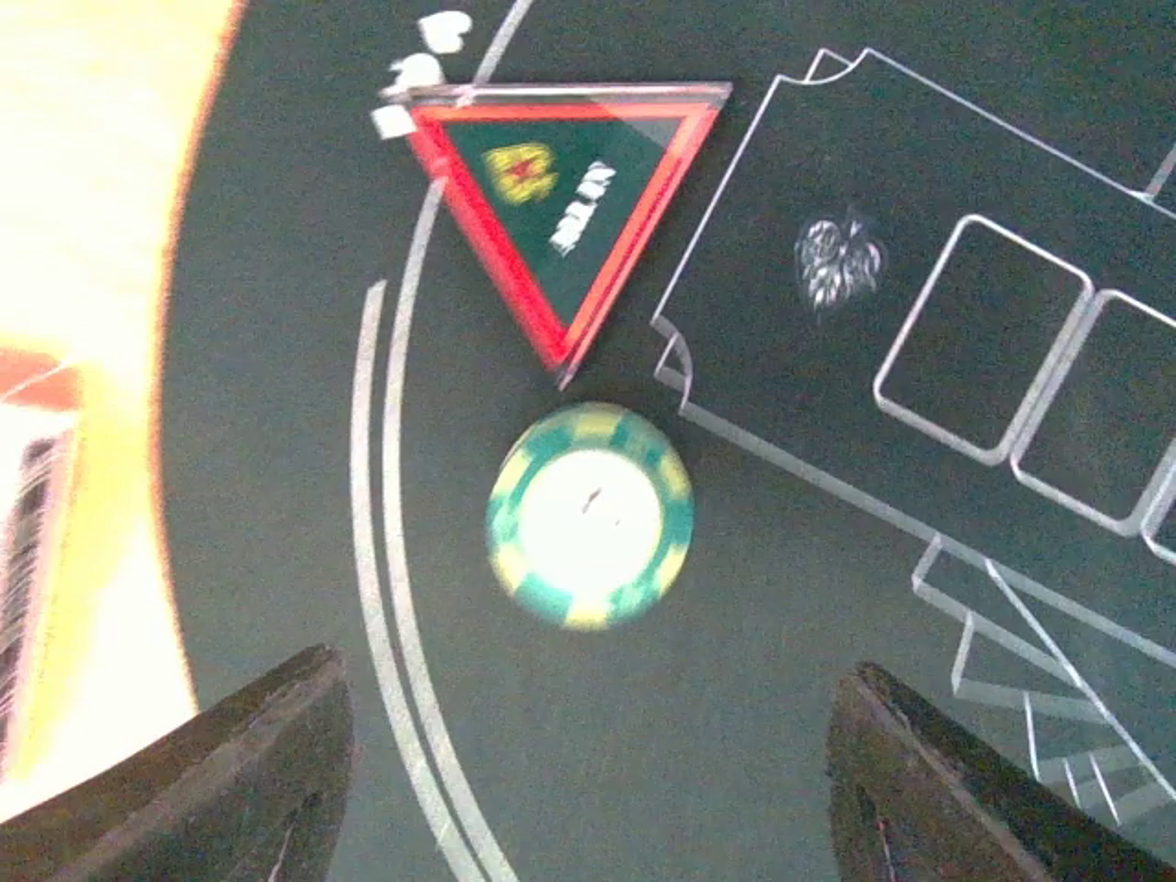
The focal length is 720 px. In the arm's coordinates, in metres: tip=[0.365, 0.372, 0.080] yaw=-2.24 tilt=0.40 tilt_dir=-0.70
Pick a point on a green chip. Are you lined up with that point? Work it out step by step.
Green chip: at (590, 513)
Where the gripper would land: (595, 600)
Offset right in the image ≈ -0.001 m
Offset up in the image ≈ 0.017 m
Image right, in the arm's axes = (cos(yaw), sin(yaw)) = (cos(-2.24), sin(-2.24)) = (-0.620, -0.784)
Image up, in the arm's axes = (-sin(yaw), cos(yaw)) = (0.784, -0.620)
Move = offset right · image right + offset up · image up = -0.001 · (-0.620, -0.784) + 0.017 · (0.784, -0.620) = (0.014, -0.010) m
Target = tip + move = (0.365, 0.372) + (0.014, -0.010) = (0.379, 0.362) m
Length of the move = √(0.014² + (-0.010)²) = 0.017 m
Lined up (within 0.02 m)? 0.017 < 0.02, so yes
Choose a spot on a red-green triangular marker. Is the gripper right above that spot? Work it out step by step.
Red-green triangular marker: at (561, 175)
Where the gripper would land: (595, 600)
Offset right in the image ≈ -0.008 m
Offset up in the image ≈ 0.087 m
Image right, in the arm's axes = (cos(yaw), sin(yaw)) = (cos(-2.24), sin(-2.24)) = (-0.620, -0.784)
Image up, in the arm's axes = (-sin(yaw), cos(yaw)) = (0.784, -0.620)
Move = offset right · image right + offset up · image up = -0.008 · (-0.620, -0.784) + 0.087 · (0.784, -0.620) = (0.073, -0.048) m
Target = tip + move = (0.365, 0.372) + (0.073, -0.048) = (0.438, 0.324) m
Length of the move = √(0.073² + (-0.048)²) = 0.087 m
Lined up (within 0.02 m)? 0.087 ≥ 0.02, so no
